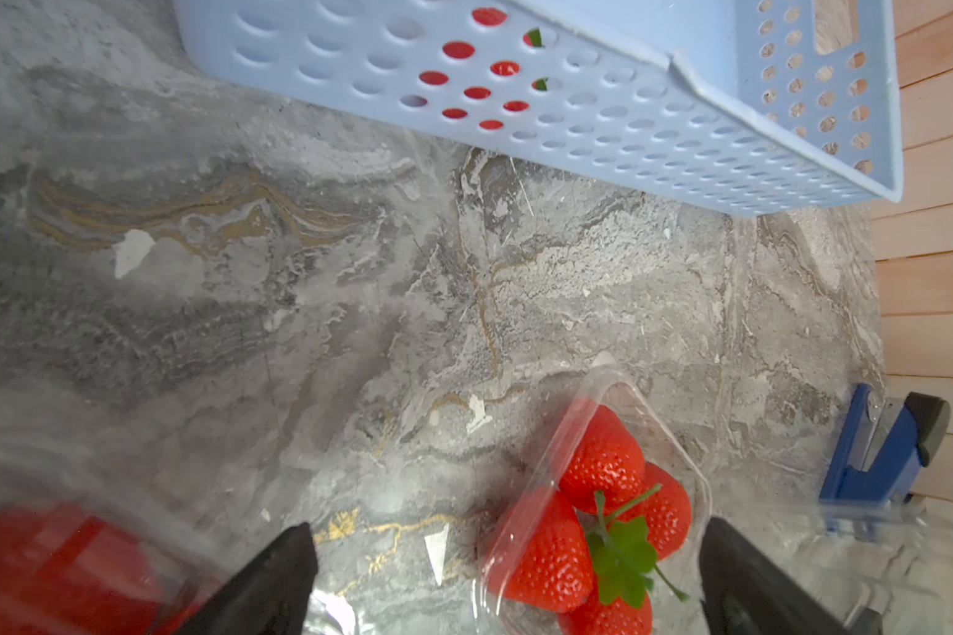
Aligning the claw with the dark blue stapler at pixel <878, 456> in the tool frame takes 309 mm to the right and 172 mm down.
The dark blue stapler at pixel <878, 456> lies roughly 401 mm from the fingertips.
